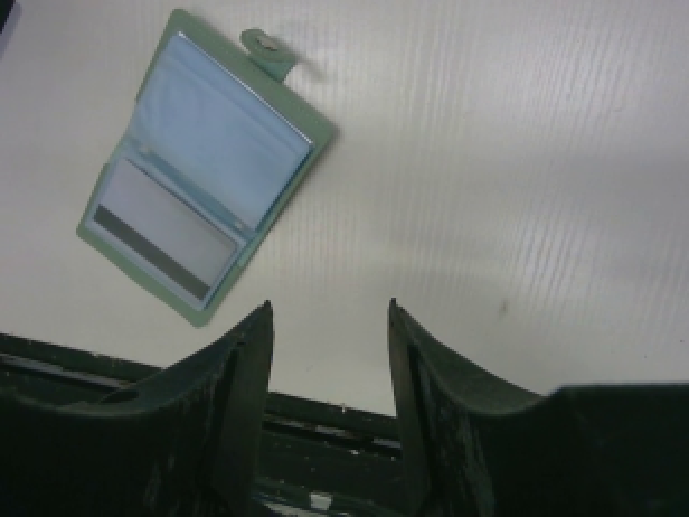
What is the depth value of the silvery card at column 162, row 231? 10.4 inches.
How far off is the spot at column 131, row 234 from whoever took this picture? 10.6 inches.
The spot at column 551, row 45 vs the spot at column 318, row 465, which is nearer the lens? The spot at column 551, row 45.
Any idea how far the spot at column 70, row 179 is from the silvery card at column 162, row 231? 2.8 inches.
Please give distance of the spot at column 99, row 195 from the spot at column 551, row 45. 10.6 inches.
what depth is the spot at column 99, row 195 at 10.4 inches.
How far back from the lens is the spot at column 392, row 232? 9.3 inches.
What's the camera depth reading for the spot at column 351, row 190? 9.2 inches.
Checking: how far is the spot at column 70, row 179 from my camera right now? 10.6 inches.
